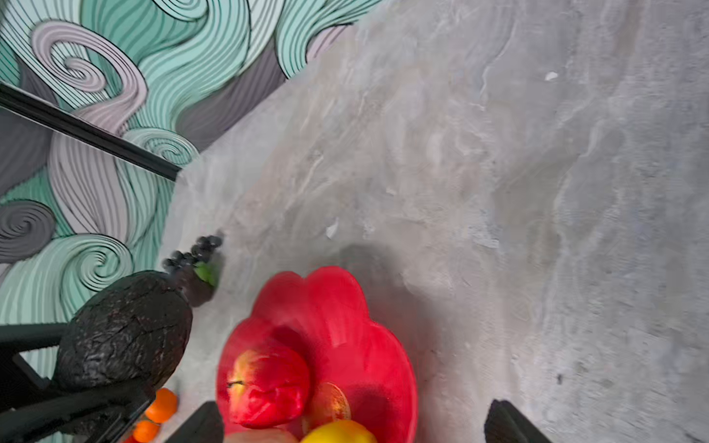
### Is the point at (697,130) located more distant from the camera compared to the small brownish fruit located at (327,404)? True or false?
False.

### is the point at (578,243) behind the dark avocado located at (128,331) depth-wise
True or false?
True.

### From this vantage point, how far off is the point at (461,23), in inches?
14.0 in.

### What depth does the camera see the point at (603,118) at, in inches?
9.2 in.

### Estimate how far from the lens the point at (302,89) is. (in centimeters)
54.0 cm.

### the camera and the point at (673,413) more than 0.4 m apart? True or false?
False.

